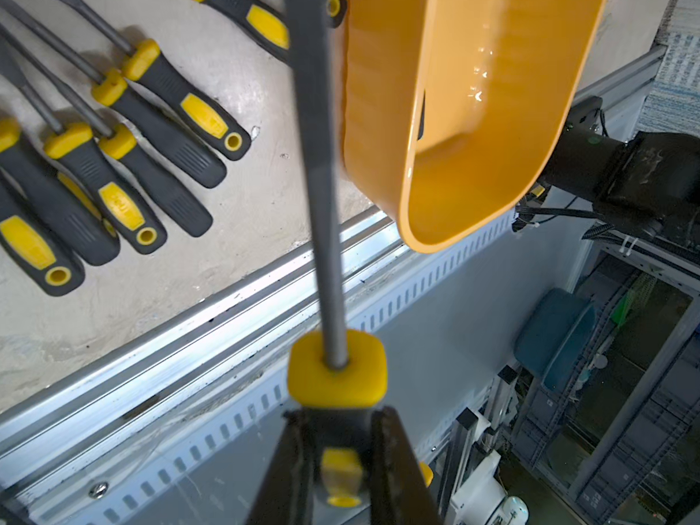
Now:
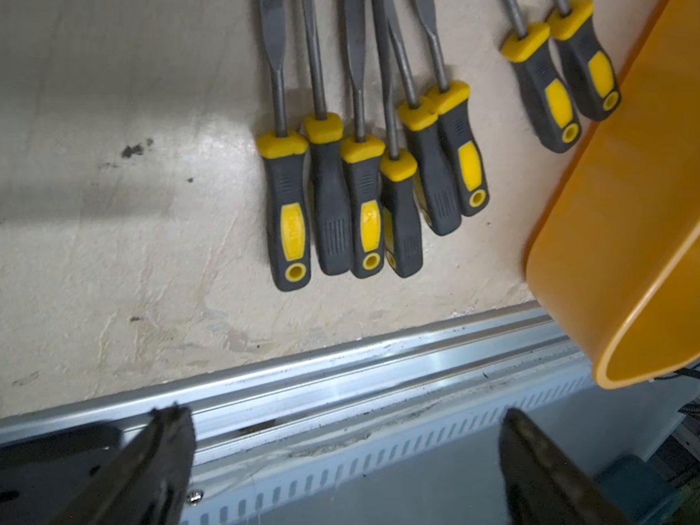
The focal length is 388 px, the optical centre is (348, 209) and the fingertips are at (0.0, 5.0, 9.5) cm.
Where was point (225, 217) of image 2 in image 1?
out of view
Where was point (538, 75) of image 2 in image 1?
[232, 7]
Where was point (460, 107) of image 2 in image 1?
[157, 64]
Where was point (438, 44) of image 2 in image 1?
[93, 11]
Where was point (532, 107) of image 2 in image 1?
[253, 37]
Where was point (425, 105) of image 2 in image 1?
[109, 76]
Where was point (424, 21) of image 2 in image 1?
out of view
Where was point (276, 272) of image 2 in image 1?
[39, 283]
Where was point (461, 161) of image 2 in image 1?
[190, 114]
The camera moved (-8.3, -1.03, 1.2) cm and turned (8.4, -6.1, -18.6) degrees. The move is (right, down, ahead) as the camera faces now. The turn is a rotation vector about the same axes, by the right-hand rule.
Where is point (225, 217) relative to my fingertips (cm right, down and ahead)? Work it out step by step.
Same point in image 1: out of view, so can't triangulate
Estimated depth ≈ 14.4 cm
Right of the camera = (x − centre x) × depth ÷ focal length = (225 − 348) × 14.4 ÷ 388 = -4.6 cm
Down from the camera = (y − centre y) × depth ÷ focal length = (217 − 209) × 14.4 ÷ 388 = 0.3 cm
Offset = (right, down, depth) − fingertips = (-4.6, 0.3, 14.4) − (0.0, 5.0, 9.5) = (-4.6, -4.7, 4.9) cm
Between the fingers? no
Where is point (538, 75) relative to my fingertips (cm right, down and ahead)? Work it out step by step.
Same point in image 1: (232, 7)
Lens distortion: small
With the camera's turn undone = (232, 7) rotated by (-8.4, 6.1, 18.6) degrees = (337, 59)
Shift in x = 337 − 538 = -201 px
Pixels from centre = 337 − 348 = -11 px
Depth = (focal length × move right − pixels from centre × move ahead) ÷ shift = (388 × (-8.3) − (-11) × 1.2) ÷ (-201) = (-3220.4 − (-13.2)) ÷ (-201) = -3207.2 ÷ (-201) = 16.0 cm
Right of the camera ≈ 7.9 cm
Down from the camera ≈ -5.2 cm
Offset = (right, down, depth) − fingertips = (7.9, -5.2, 16.0) − (0.0, 5.0, 9.5) = (7.9, -10.2, 6.5) cm
Between the fingers? no
